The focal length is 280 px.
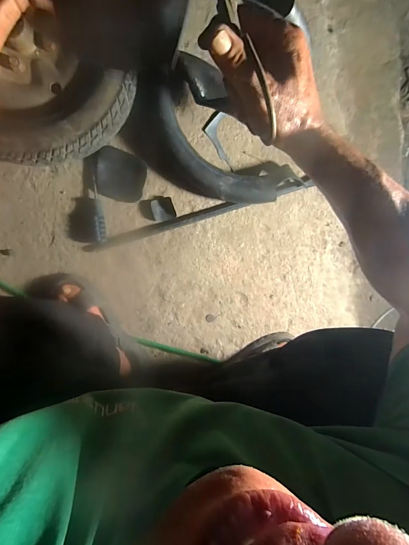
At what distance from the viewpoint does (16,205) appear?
61.0 cm

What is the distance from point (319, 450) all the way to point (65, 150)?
617mm

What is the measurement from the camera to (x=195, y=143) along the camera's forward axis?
0.62 meters

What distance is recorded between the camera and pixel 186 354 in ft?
2.23

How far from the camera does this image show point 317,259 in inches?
26.74

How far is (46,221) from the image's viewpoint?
24.48 inches

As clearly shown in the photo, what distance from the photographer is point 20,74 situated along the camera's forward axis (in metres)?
0.52

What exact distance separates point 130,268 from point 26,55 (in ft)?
1.47

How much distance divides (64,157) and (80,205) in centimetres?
10.8

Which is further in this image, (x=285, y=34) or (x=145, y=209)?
(x=145, y=209)

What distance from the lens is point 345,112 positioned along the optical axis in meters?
0.64

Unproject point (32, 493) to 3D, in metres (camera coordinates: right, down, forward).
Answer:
(-0.099, 0.127, 0.159)

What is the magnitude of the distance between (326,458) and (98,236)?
0.55 metres

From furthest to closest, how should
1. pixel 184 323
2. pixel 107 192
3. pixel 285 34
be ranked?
pixel 184 323 → pixel 107 192 → pixel 285 34

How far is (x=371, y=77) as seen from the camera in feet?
2.08

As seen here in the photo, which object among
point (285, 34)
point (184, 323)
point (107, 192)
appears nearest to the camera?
point (285, 34)

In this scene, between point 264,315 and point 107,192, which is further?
point 264,315

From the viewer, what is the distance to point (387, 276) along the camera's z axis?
1.001 feet

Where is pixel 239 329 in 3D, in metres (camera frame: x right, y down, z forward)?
(0.086, 0.141, 0.691)

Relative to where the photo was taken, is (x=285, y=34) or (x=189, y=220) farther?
(x=189, y=220)

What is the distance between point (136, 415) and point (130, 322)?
40.9 cm

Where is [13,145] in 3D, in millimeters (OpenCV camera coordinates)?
(-363, -241, 530)

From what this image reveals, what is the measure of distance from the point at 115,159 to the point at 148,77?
179 mm
